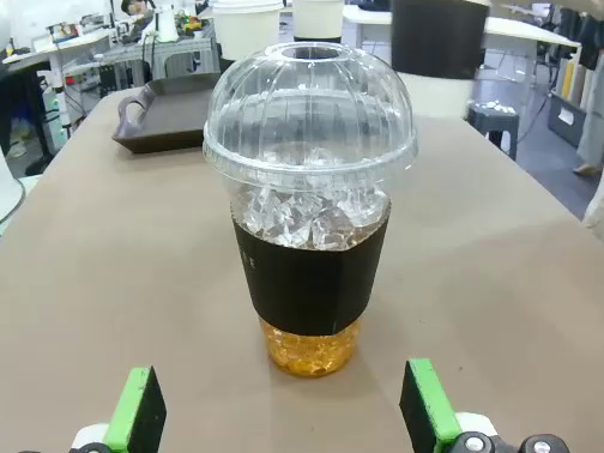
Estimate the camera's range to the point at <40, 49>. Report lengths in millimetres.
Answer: That's 1849 millimetres.
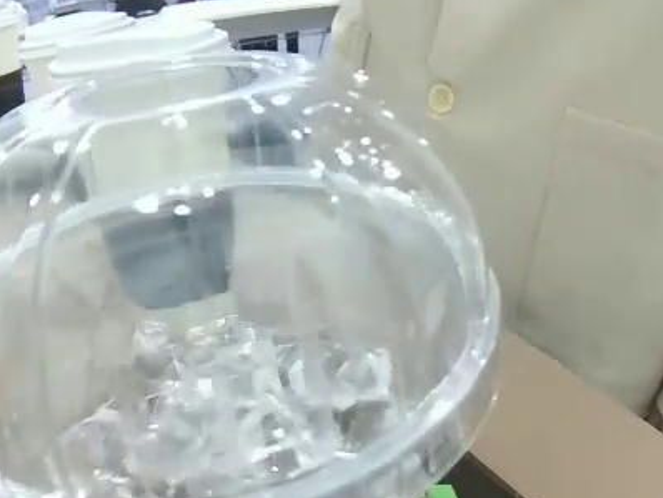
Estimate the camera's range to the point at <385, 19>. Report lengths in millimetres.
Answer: That's 397 millimetres.
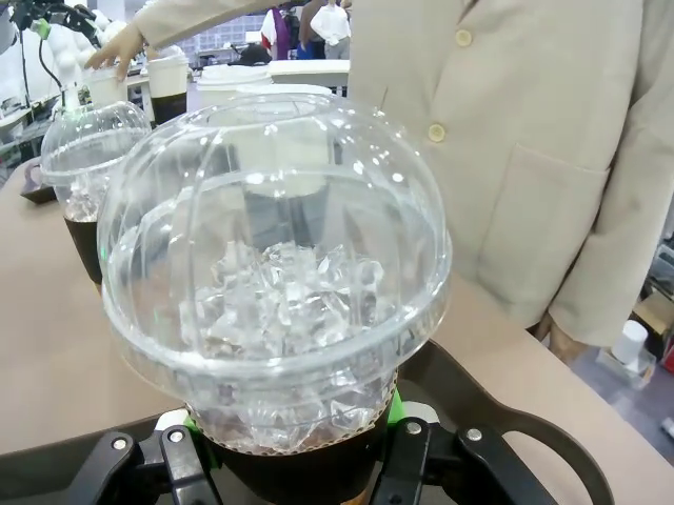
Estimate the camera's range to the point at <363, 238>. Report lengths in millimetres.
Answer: That's 90 millimetres.
